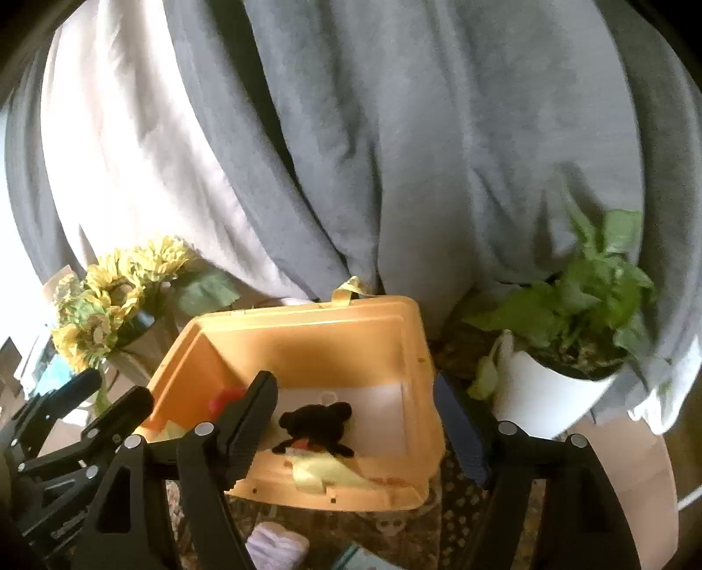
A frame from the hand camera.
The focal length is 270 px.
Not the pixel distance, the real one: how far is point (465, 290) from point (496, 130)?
0.204m
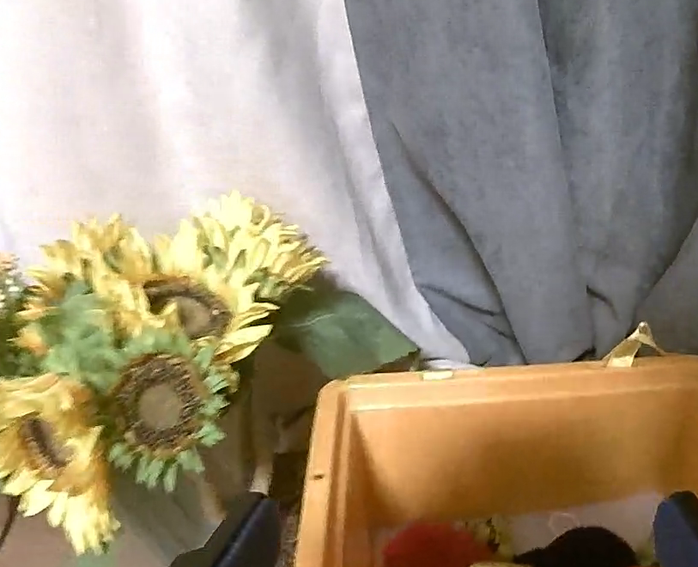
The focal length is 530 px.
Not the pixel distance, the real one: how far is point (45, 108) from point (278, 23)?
0.203m
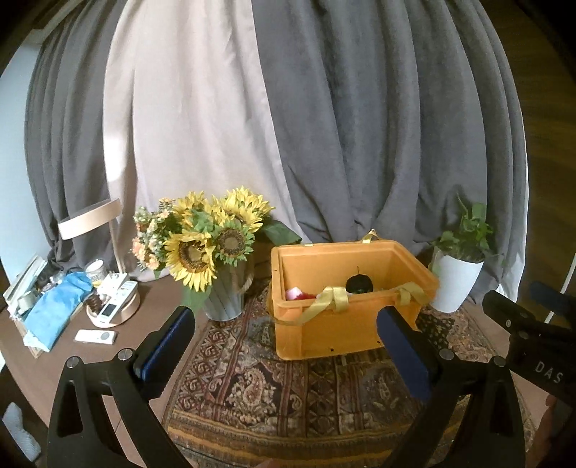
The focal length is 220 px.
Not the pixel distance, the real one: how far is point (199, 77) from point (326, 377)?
0.675m
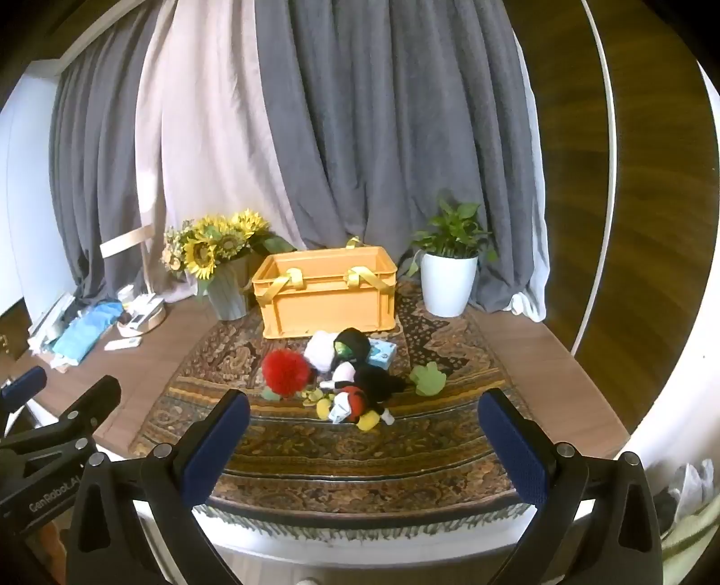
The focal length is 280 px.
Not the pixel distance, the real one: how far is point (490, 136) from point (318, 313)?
0.552m
